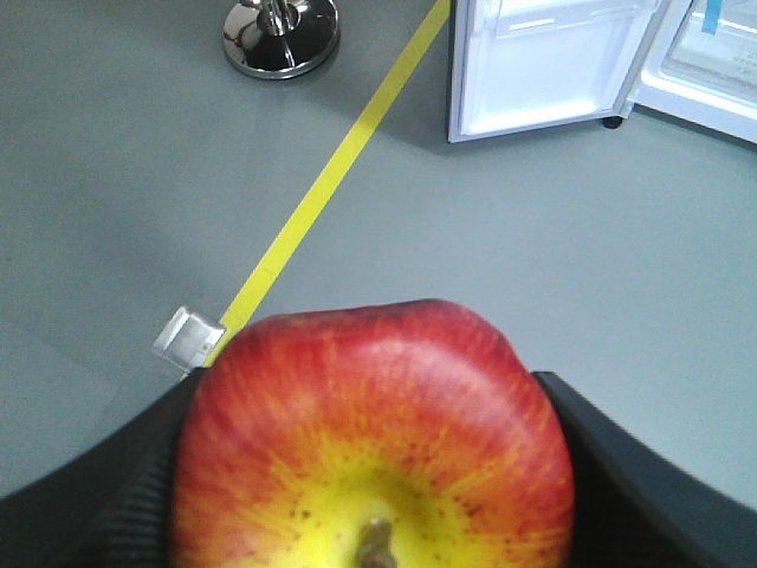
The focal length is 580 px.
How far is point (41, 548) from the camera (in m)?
0.07
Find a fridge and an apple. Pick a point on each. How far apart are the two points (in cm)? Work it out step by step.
Fridge: at (535, 64), depth ~ 110.1 cm
Apple: at (374, 437), depth ~ 9.3 cm
Gap across the image ~ 49.8 cm
Depth gap = 110.1 - 9.3 = 100.8 cm
Distance = sqrt(gap across the image**2 + depth gap**2) = sqrt(49.8**2 + 100.8**2) = 112.4 cm
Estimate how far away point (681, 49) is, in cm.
119.4
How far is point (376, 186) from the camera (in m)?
1.32
